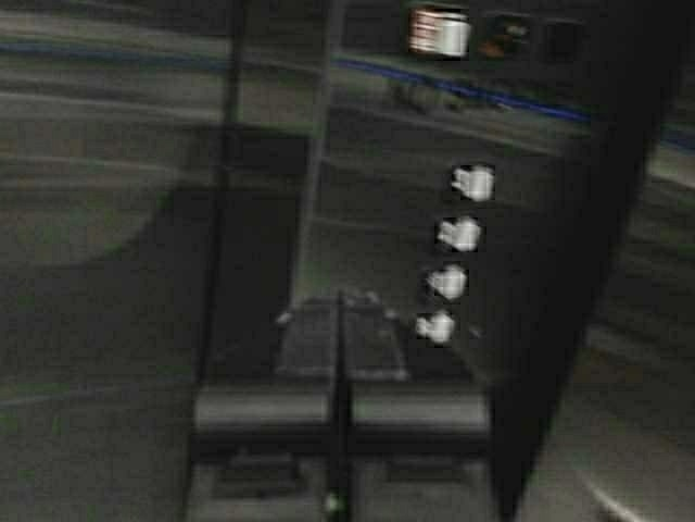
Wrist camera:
Which of the point at 414,25 and the point at 166,275 is at the greater distance from the camera?
=> The point at 166,275.
Which one is less deep in the scene, the point at 579,78 or the point at 379,111?
=> The point at 379,111.
I'd like the distance from the camera to the point at 439,41.
=> 370 mm.
Distance, the point at 439,41 to the point at 579,78?
=> 142 mm.
How far off is the point at 158,56 from whoever took this picture?
=> 350 mm.
Range to the point at 356,120?
=> 359 mm.
